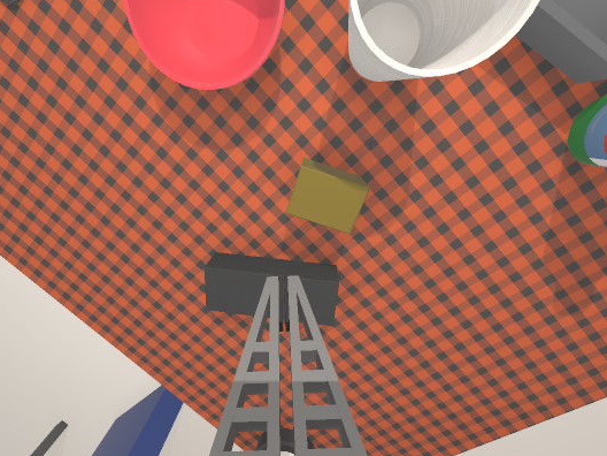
is the camera less than 10 cm away from the bowl near (x=205, y=4) No.
How much more depth does the spot at (x=578, y=435) have than the spot at (x=586, y=86)? In cm, please. Approx. 119.9 cm.
Estimate how far from the lens the spot at (x=399, y=86) is. In cm, please. Approx. 23.2 cm.
quick q: the block near (x=328, y=196) farther from cam than the spot at (x=560, y=286)? No.
What's the camera depth reading for the spot at (x=548, y=75)? In cm, please. Approx. 22.7 cm.
